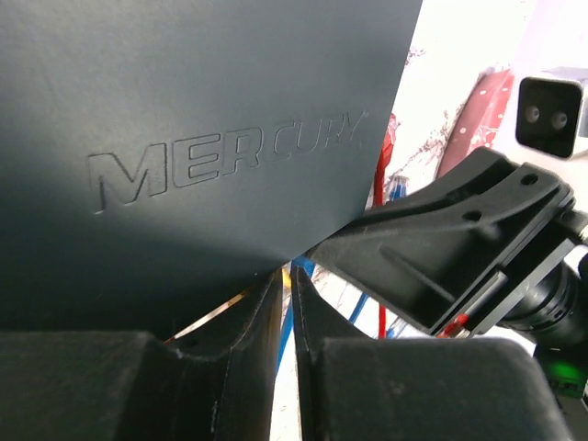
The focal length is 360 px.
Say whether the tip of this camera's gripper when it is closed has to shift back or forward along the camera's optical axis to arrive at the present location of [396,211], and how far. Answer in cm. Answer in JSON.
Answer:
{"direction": "forward", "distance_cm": 4.1}

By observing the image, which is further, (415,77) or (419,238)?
(415,77)

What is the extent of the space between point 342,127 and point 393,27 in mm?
41

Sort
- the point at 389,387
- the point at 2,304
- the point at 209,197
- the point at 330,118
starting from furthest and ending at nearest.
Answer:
the point at 330,118 → the point at 209,197 → the point at 2,304 → the point at 389,387

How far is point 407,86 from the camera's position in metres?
0.234

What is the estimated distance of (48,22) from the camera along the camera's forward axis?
48 millimetres

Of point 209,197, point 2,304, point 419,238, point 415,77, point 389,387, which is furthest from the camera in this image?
point 415,77

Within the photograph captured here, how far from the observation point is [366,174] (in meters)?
0.170

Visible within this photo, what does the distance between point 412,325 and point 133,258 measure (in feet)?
0.510

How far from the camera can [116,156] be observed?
64mm

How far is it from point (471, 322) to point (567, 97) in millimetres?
127

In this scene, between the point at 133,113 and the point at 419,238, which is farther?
the point at 419,238

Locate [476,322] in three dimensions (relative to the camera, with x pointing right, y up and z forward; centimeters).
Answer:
(9.5, -5.2, 18.8)

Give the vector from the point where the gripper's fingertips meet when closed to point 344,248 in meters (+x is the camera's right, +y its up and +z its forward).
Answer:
(0.030, 0.007, 0.024)

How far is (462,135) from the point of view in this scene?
1.259 feet

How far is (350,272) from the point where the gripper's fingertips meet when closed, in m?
0.045

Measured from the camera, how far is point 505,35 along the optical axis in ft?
1.358

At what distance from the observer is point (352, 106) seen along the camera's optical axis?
0.425 feet

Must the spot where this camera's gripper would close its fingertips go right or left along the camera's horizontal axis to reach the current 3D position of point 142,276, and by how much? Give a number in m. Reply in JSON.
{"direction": "left", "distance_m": 0.029}

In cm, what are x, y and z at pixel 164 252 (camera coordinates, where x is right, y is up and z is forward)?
(-3.1, -0.6, 8.4)

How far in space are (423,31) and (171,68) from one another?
8.02 inches

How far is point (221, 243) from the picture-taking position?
10.0 cm

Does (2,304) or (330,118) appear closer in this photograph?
(2,304)

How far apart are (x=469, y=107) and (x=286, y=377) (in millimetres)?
333

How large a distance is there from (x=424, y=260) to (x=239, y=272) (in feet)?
0.355

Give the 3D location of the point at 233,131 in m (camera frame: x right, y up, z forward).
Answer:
(-0.015, 0.022, 0.086)

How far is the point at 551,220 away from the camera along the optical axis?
6.88 inches
